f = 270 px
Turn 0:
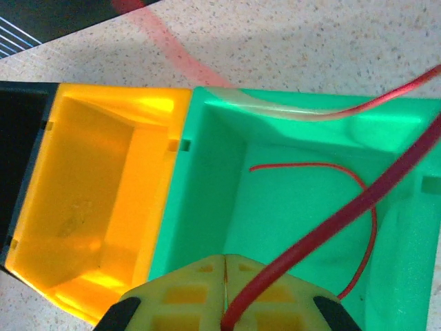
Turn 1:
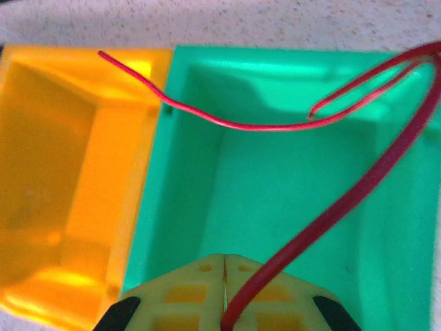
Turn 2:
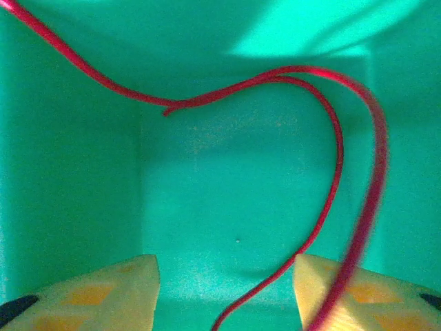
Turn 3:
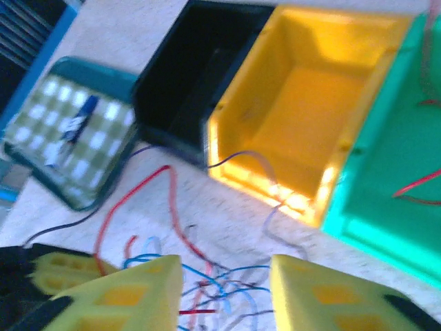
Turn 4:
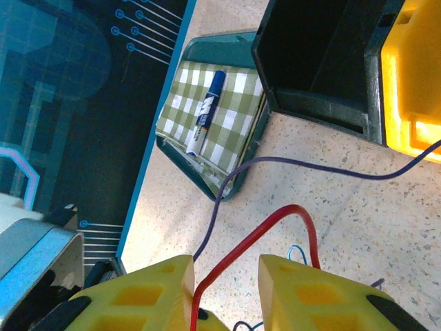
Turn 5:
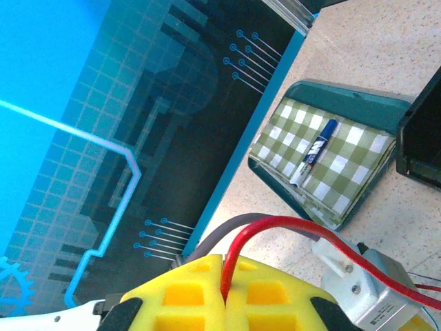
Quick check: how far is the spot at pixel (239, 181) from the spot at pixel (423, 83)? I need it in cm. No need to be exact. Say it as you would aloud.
forty centimetres
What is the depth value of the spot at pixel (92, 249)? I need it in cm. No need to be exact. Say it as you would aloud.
sixty-eight centimetres
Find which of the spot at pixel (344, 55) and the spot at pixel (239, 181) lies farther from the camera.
the spot at pixel (239, 181)
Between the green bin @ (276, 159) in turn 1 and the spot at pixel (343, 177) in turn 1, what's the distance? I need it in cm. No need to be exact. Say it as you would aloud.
five centimetres
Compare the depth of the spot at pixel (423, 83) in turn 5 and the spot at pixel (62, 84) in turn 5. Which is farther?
the spot at pixel (62, 84) in turn 5
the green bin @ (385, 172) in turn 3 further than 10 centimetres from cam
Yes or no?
yes
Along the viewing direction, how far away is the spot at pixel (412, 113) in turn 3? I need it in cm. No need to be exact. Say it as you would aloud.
twenty-five centimetres
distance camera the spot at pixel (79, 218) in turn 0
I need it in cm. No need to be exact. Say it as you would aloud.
twenty-three centimetres
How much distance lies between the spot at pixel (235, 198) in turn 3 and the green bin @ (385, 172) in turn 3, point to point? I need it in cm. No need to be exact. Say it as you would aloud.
fifteen centimetres
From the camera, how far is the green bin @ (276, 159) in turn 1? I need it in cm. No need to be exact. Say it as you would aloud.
nineteen centimetres
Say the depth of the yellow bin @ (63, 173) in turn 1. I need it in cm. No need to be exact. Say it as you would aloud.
twenty-one centimetres
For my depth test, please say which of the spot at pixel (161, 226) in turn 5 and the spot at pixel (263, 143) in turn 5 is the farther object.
the spot at pixel (161, 226) in turn 5
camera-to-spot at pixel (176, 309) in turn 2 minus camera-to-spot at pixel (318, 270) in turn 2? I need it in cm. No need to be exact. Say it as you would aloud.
eight centimetres
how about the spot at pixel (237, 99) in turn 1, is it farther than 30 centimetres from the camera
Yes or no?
no
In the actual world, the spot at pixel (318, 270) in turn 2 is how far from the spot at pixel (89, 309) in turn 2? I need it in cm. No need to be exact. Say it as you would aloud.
six centimetres
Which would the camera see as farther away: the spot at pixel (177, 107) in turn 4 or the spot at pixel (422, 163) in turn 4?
the spot at pixel (177, 107) in turn 4
